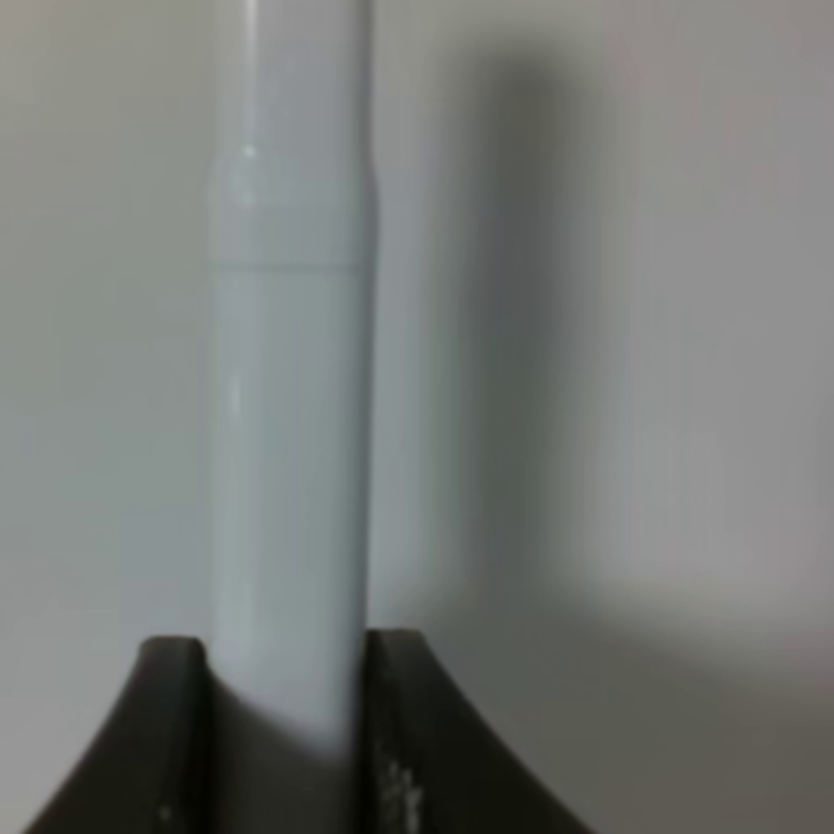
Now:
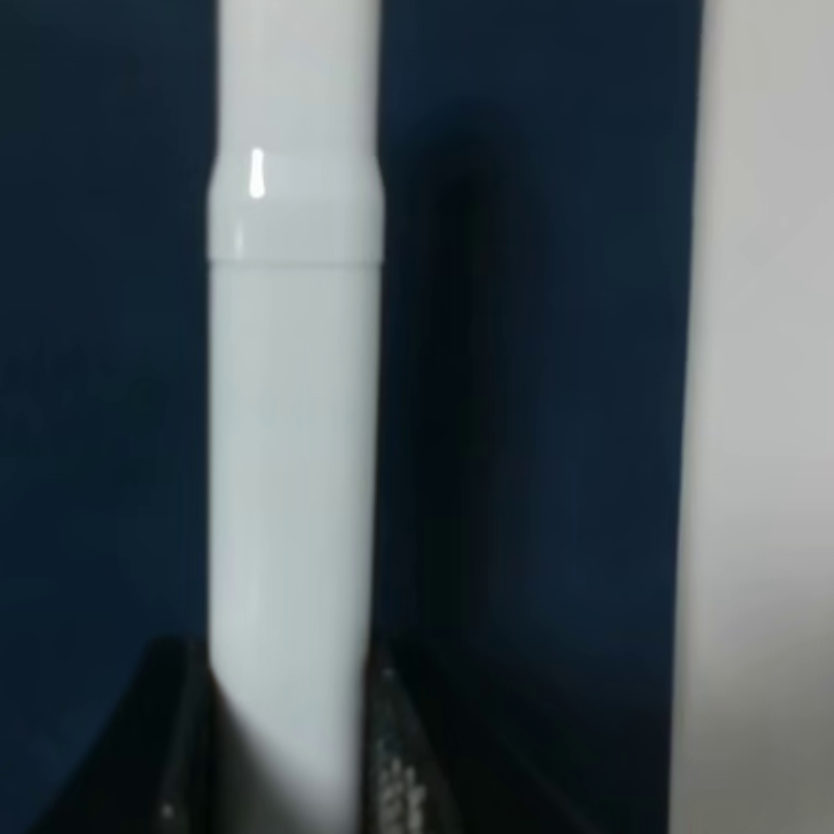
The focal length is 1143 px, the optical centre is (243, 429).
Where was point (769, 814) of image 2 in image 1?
out of view
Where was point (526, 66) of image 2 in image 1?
out of view
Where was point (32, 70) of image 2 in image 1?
out of view
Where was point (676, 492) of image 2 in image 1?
out of view
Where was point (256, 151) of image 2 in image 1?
moved
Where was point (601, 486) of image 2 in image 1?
out of view
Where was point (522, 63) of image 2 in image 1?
out of view
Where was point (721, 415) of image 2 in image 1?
out of view
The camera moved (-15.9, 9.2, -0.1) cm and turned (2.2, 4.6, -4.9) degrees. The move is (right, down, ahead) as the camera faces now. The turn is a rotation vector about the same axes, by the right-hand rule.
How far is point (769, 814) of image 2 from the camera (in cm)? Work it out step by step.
In image 1: out of view, so can't triangulate
Depth by eye ≈ 20.6 cm
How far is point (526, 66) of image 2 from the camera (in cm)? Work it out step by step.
In image 1: out of view, so can't triangulate
Depth by eye ≈ 16.1 cm
